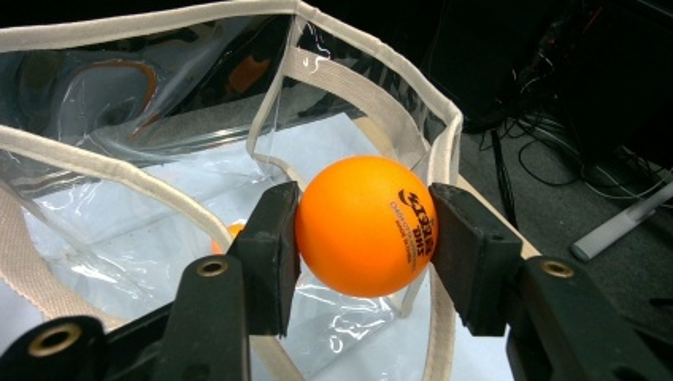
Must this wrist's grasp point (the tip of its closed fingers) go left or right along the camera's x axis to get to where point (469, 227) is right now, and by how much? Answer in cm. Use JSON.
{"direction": "right", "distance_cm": 2.0}

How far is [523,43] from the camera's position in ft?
4.194

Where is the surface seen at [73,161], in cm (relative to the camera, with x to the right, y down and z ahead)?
(-10.8, -1.2, 14.1)

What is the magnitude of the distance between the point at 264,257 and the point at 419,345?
27.1 centimetres

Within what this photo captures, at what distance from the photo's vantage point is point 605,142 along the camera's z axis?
1.313 m

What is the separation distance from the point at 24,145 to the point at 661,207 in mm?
1963

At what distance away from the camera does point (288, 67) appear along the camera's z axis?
11.56 inches

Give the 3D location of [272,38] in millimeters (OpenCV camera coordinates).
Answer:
(-51, -120, 273)

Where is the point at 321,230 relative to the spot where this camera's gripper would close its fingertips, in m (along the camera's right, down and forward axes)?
(-0.012, 0.003, -0.028)

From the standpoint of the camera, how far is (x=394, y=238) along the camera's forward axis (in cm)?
7.9

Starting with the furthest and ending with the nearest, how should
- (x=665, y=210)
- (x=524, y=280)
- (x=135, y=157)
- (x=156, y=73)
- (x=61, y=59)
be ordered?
1. (x=665, y=210)
2. (x=135, y=157)
3. (x=156, y=73)
4. (x=61, y=59)
5. (x=524, y=280)

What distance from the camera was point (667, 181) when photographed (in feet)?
4.182

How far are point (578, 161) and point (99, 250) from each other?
1.743m

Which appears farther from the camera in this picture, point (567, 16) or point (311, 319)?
point (567, 16)

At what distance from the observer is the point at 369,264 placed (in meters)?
0.080

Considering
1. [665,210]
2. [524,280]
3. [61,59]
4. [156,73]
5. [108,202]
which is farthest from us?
[665,210]

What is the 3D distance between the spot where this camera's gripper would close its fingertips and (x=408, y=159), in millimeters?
120

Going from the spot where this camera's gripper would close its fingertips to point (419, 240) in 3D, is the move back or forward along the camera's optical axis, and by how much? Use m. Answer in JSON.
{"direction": "back", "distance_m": 0.030}

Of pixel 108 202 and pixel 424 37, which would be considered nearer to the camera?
pixel 108 202

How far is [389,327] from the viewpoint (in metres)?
0.304

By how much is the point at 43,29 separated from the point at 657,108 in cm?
151.0

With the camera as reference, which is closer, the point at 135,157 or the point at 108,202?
the point at 135,157

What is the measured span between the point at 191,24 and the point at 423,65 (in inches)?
53.43

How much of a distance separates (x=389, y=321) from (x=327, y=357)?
0.064 meters

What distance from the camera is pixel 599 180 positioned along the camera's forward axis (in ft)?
4.806

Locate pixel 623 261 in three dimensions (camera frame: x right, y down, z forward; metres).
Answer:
(1.026, 0.255, 1.224)

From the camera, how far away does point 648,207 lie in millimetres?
1273
